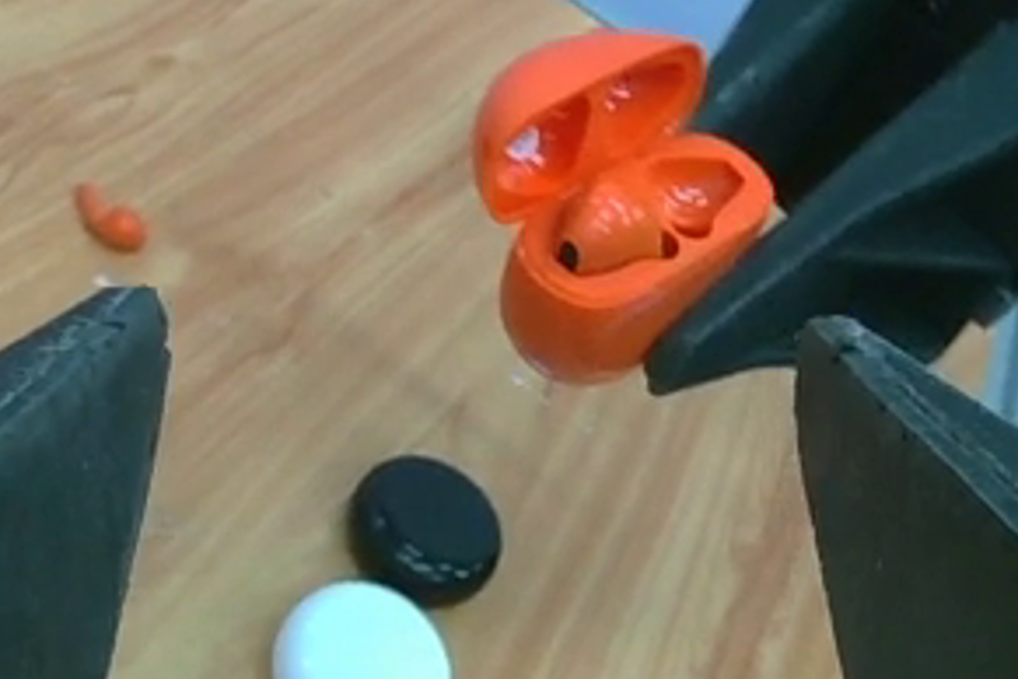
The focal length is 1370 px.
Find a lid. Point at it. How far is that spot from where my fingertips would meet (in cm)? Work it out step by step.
Where the fingertips would meet: pixel (469, 329), depth ≈ 14.9 cm
Lid: pixel (582, 103), depth ≈ 20.4 cm
Forward = object depth - fingertip depth = 20.4 - 14.9 = 5.5 cm
Right of the fingertips ≈ 1.7 cm
Down from the fingertips ≈ -2.7 cm
Total distance = √(forward² + right² + down²) = √(5.5² + 1.7² + (-2.7)²) = 6.4 cm
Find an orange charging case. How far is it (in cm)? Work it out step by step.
Location: (631, 208)
Opposite edges: (531, 53), (672, 319)
Apparent size = √((672 - 531)² + (319 - 53)²) = 301 px
True size ≈ 4.5 cm
Distance from the camera = focal length · true size / apparent size = 1370 · 4.5 / 301 = 20.5 cm
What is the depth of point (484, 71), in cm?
66.3
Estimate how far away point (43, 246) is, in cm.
45.0
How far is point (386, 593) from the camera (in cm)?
38.2
